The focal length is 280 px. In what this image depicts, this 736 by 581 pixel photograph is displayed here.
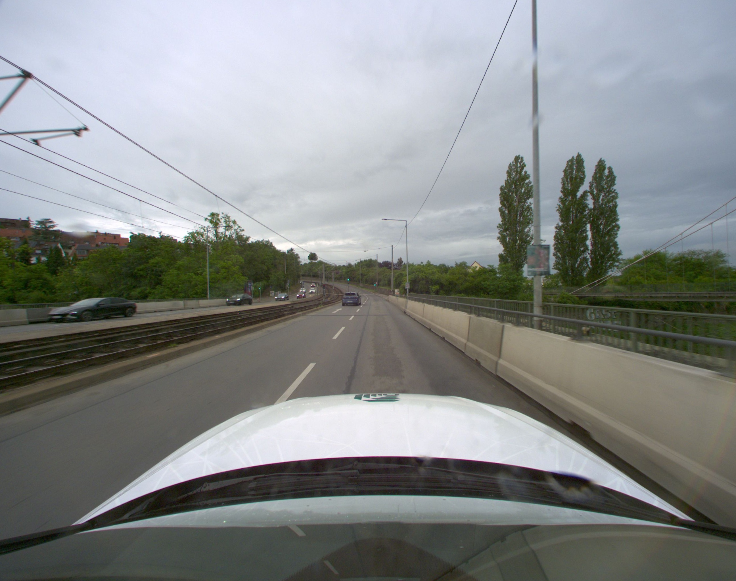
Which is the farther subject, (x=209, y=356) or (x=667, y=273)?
(x=667, y=273)

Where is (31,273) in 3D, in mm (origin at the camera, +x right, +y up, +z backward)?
(-58782, 2705, -47401)

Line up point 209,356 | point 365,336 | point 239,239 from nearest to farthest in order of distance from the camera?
point 209,356
point 365,336
point 239,239

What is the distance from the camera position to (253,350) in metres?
7.18

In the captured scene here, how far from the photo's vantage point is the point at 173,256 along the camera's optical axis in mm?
55163

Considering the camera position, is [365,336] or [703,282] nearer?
[365,336]

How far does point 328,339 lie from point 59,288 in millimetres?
60185

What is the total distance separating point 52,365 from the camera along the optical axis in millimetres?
6274

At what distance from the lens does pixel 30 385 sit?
4.79 meters

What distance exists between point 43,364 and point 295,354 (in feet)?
18.5

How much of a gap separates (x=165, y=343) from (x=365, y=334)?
240 inches

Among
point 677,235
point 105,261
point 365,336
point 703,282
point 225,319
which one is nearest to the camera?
point 365,336

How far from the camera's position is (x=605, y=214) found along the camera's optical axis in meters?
49.9

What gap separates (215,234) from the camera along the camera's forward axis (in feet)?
149

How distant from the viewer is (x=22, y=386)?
4.80 metres

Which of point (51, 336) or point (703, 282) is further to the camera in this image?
point (703, 282)

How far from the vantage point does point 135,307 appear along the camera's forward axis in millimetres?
20644

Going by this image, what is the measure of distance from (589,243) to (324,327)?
185 ft

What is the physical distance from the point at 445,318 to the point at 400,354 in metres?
2.96

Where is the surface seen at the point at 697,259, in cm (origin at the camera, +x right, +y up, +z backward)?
(6014, 545, -5104)

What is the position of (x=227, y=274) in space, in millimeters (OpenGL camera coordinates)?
(-25273, 2421, -47733)

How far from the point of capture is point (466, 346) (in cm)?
656

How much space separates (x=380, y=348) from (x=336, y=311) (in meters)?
13.1
